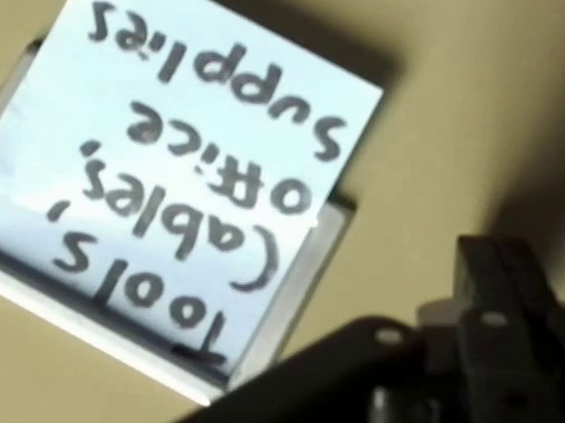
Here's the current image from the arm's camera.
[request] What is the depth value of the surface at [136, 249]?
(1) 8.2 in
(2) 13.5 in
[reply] 1
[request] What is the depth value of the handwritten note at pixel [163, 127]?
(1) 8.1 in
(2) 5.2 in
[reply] 1
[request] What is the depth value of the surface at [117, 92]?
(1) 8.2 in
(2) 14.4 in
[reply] 1
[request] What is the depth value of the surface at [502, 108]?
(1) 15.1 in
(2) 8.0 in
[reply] 2
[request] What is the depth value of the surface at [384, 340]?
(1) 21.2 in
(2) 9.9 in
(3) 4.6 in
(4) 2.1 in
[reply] 3
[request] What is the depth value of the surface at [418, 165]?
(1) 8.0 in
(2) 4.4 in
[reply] 1
